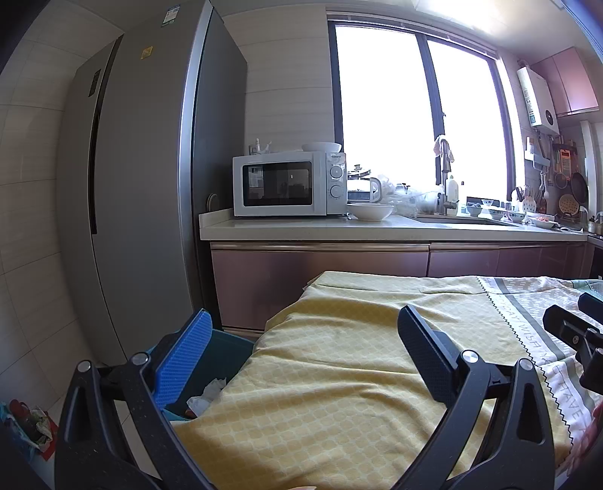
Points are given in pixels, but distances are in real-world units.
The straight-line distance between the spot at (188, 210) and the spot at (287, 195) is 38.1 centimeters.
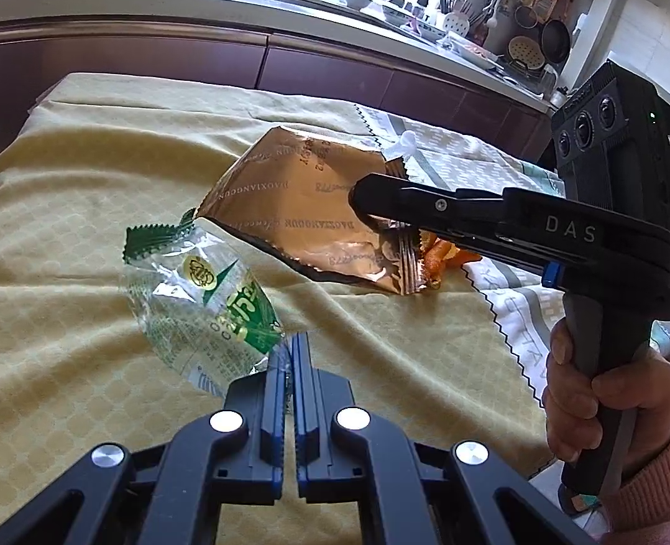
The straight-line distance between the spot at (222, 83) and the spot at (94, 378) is 61.1 centimeters.
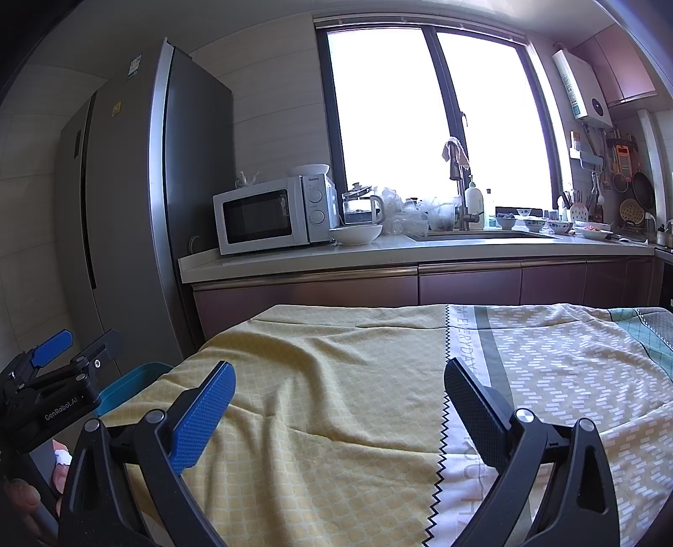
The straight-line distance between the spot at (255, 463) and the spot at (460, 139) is 156.7 centimeters.
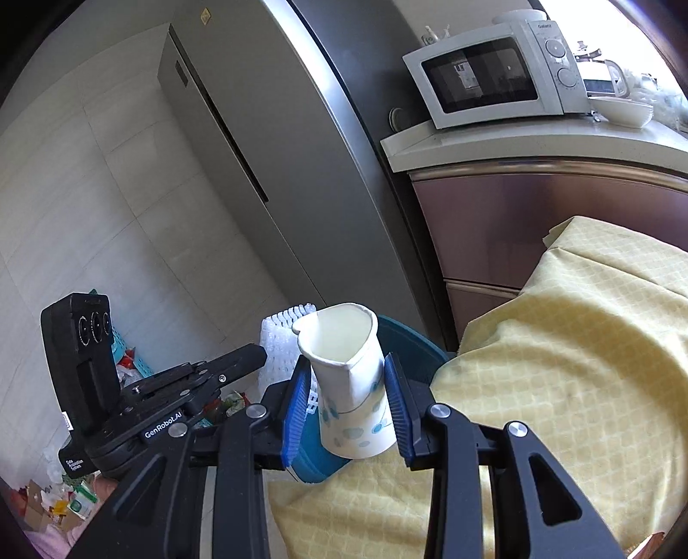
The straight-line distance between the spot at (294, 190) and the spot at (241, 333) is 92.6 centimeters.
